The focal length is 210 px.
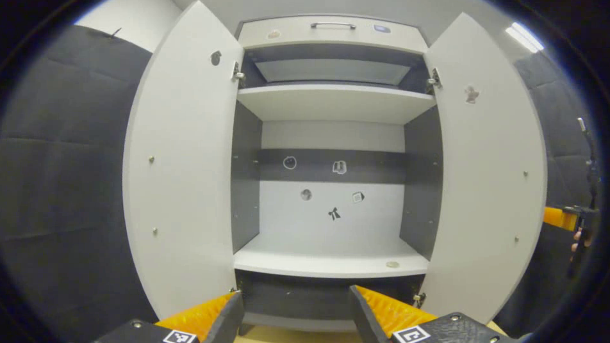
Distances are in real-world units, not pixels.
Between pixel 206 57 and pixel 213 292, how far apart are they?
0.515 metres

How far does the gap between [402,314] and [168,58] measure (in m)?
0.390

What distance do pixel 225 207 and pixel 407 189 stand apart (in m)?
0.558

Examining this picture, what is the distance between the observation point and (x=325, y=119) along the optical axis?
676 millimetres

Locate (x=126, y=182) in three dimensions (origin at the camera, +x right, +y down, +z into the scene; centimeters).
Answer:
(-19.5, 0.7, 16.1)

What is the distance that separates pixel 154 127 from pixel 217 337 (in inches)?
10.10

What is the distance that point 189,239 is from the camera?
0.270 m

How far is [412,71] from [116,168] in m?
0.735

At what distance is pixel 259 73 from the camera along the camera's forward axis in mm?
612

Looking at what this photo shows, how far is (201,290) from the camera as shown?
0.274m

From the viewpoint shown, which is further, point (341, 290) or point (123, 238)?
point (341, 290)

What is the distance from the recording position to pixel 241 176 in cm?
54.5

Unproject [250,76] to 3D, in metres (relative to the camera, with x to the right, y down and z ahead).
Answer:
(-0.151, -0.319, 0.525)

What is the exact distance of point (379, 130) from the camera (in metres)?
0.674

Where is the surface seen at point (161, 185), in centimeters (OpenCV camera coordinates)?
(-18.5, 1.6, 21.7)

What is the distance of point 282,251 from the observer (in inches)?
20.62

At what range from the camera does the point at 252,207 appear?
24.65 inches

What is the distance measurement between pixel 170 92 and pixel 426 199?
61.1 centimetres

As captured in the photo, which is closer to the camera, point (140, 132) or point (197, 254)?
point (140, 132)

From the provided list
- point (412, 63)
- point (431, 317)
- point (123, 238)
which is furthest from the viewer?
point (412, 63)

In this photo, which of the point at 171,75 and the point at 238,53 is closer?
the point at 171,75

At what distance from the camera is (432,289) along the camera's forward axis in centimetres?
31.9

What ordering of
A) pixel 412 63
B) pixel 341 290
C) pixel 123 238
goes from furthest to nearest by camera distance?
pixel 341 290
pixel 412 63
pixel 123 238
